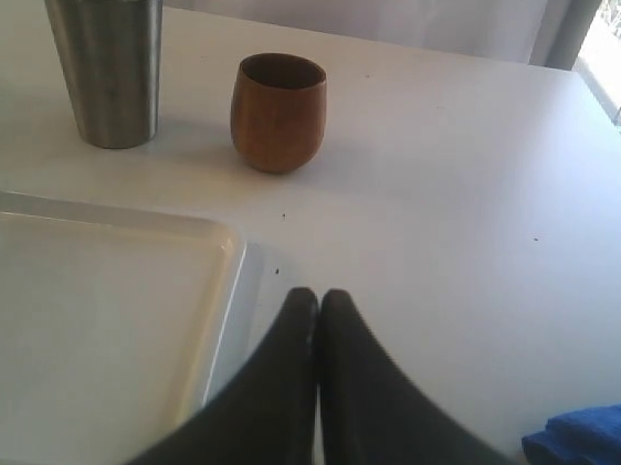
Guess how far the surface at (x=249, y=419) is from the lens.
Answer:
Depth: 7.2cm.
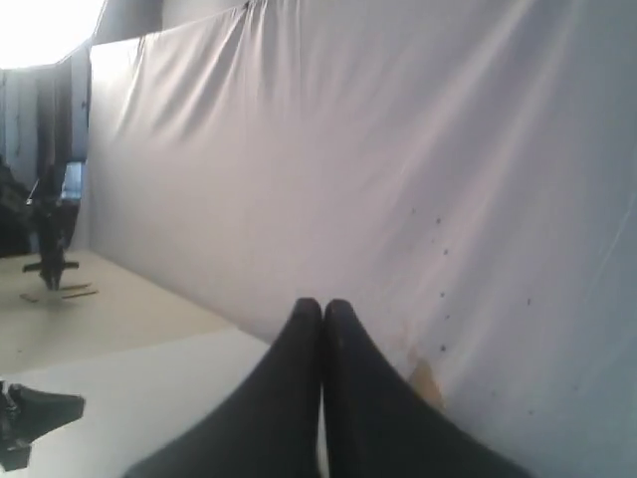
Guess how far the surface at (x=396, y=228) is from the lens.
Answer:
Depth: 101.7cm.
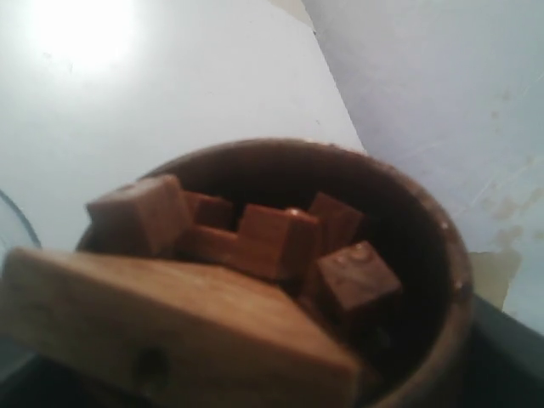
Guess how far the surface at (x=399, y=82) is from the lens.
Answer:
Depth: 74.1cm.
